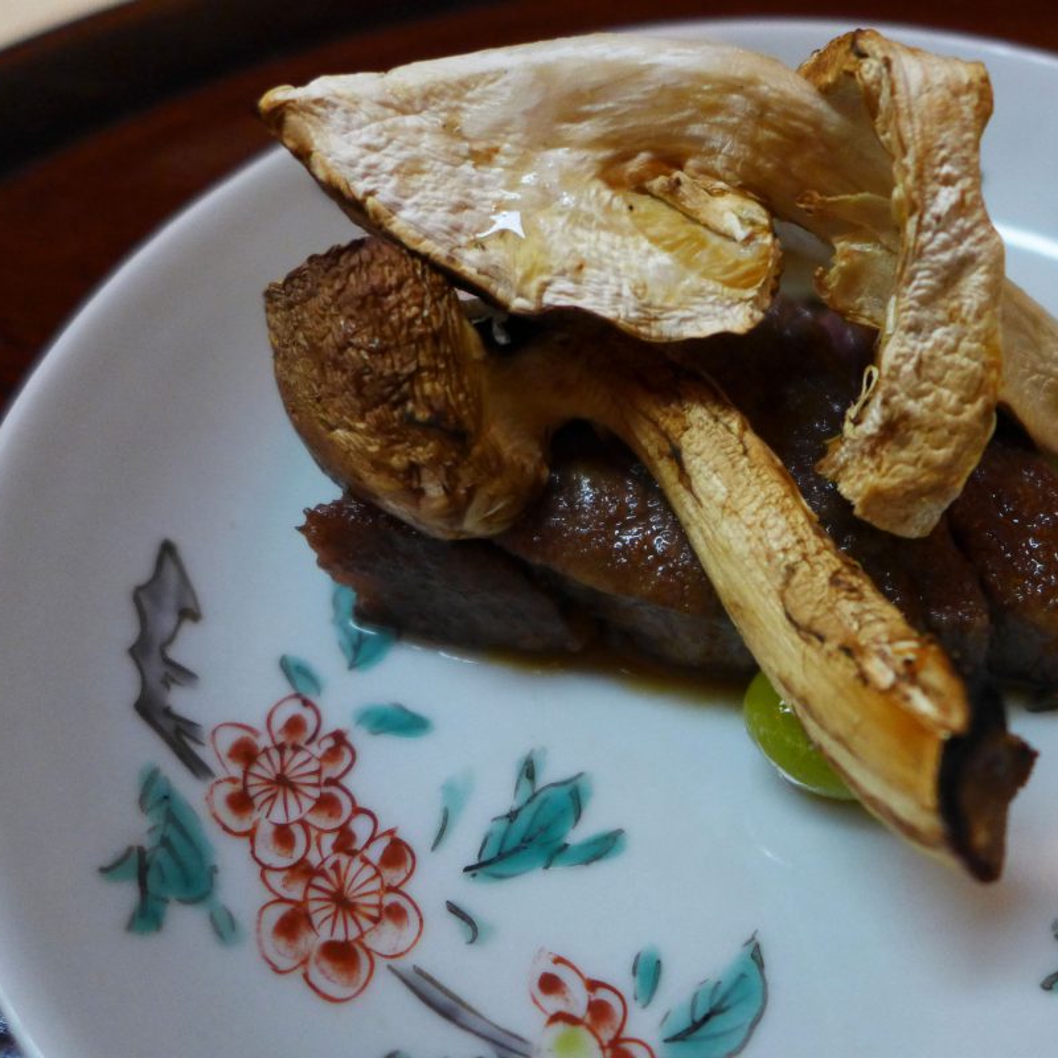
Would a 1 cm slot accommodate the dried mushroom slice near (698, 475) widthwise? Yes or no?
No
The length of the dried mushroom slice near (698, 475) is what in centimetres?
8.9
